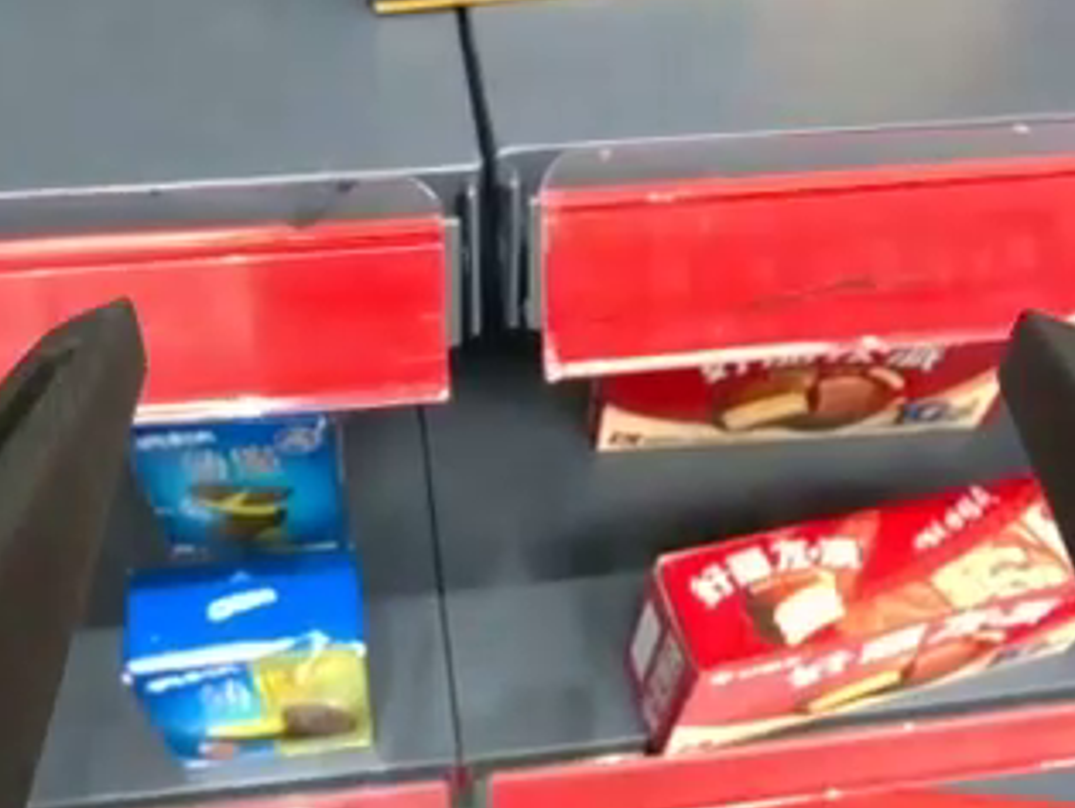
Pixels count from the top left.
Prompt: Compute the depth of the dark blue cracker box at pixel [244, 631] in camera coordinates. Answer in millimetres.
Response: 449 millimetres

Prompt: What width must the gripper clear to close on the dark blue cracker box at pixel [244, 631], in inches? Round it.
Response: 4 inches

